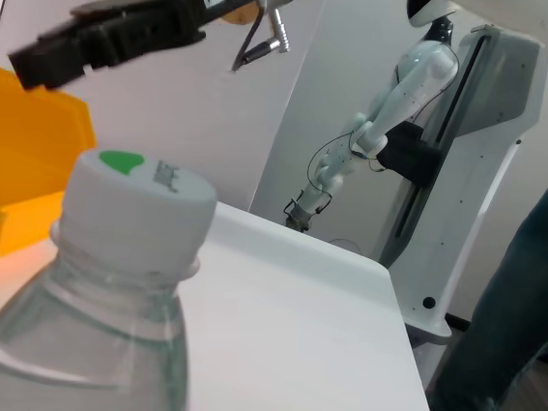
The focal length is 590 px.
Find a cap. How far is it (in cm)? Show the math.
Pixel: (138, 200)
Endpoints: (67, 187), (203, 240)
Size in pixels = sqrt((203 - 67)^2 + (240 - 187)^2) = 146 px
True size: about 3.1 cm
Depth = focal length * true size / size in pixels = 590 * 3.1 / 146 = 12.5 cm
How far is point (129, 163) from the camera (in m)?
0.131
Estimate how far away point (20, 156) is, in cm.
48.9
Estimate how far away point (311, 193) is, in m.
2.066
